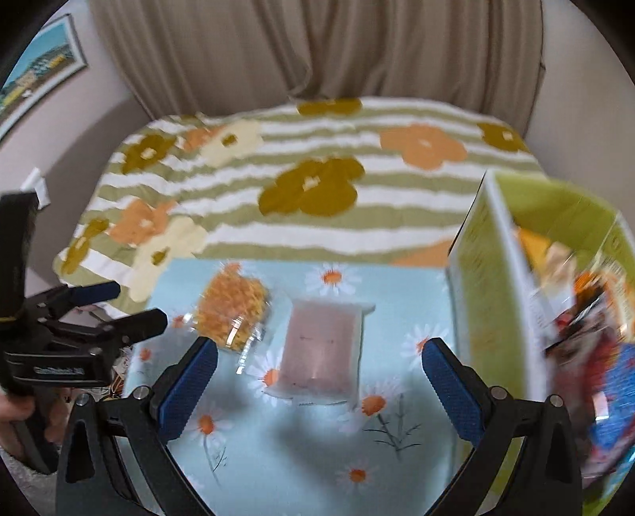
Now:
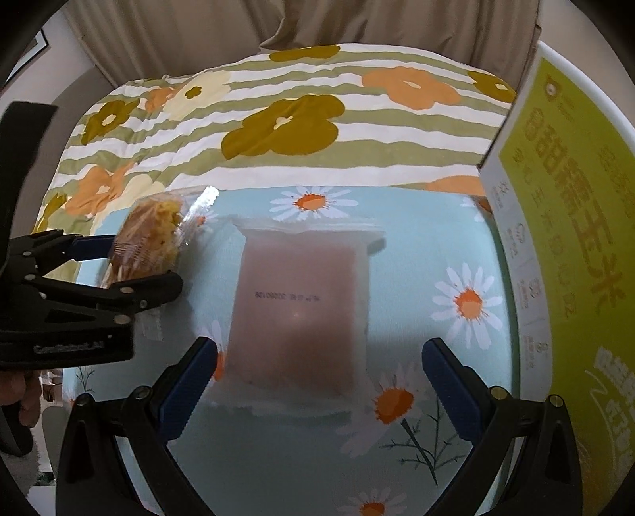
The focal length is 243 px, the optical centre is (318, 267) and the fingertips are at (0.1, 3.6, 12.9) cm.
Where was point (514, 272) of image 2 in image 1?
[460, 327]
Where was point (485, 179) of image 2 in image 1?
[450, 262]
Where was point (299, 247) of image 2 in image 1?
[323, 311]
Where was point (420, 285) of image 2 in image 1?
[395, 335]
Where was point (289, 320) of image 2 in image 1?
[316, 352]
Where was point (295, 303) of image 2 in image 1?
[320, 344]
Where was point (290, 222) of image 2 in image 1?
[318, 295]
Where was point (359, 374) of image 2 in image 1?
[353, 385]
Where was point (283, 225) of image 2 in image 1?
[315, 298]
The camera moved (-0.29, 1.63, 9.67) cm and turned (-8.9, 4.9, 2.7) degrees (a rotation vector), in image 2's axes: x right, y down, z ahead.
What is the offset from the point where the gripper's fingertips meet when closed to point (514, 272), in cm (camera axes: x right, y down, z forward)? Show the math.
Match in image 1: (460, 327)
Lens distortion: too large to triangulate
Depth ≈ 11.1 cm
Right of the camera ≈ 11.9 cm
Down from the camera ≈ 0.3 cm
Offset = (right, down, depth) - fingertips = (11.9, 0.3, 11.1) - (0.1, 3.6, 12.9) = (11.8, -3.3, -1.8) cm
Between the fingers? no
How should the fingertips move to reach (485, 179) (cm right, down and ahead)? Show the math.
Match in image 1: (450, 262)
Lens distortion: too large to triangulate
Depth ≈ 13.9 cm
Right of the camera ≈ 12.3 cm
Down from the camera ≈ -6.5 cm
Offset = (right, down, depth) - fingertips = (12.3, -6.5, 13.9) - (0.1, 3.6, 12.9) = (12.2, -10.1, 1.0) cm
Between the fingers? no
